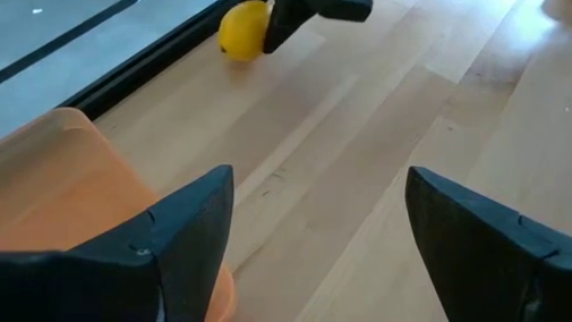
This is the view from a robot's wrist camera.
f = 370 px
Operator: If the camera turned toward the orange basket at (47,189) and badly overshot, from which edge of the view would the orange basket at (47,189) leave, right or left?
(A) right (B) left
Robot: (A)
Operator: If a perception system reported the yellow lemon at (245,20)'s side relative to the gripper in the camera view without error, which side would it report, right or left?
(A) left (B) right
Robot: (A)
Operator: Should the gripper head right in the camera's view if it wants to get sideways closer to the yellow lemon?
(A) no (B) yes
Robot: (A)
